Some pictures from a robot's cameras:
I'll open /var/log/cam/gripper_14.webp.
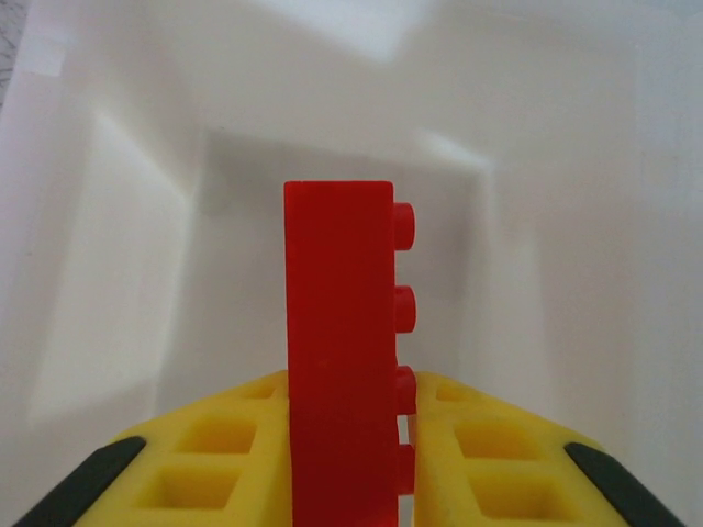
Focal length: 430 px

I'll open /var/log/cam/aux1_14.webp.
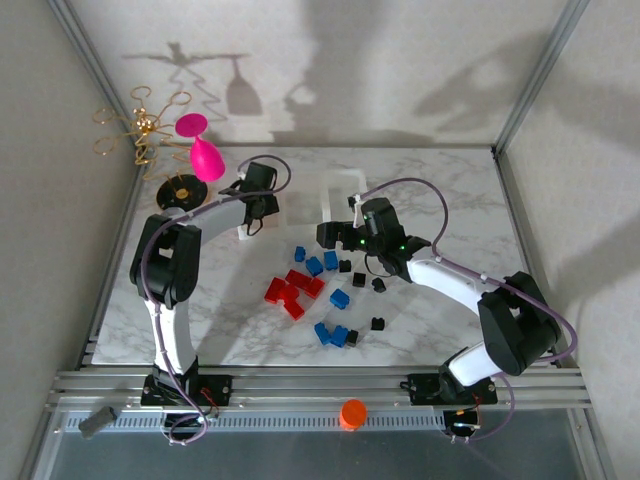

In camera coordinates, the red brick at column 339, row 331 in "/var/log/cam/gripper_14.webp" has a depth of 7.7 centimetres.
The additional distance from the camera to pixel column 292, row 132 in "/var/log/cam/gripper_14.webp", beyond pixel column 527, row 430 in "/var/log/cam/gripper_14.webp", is 8.6 centimetres.
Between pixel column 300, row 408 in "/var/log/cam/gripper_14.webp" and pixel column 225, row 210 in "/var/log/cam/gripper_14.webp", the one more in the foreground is pixel column 300, row 408 in "/var/log/cam/gripper_14.webp".
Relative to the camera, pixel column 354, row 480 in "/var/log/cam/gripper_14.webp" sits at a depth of 7.7 centimetres.
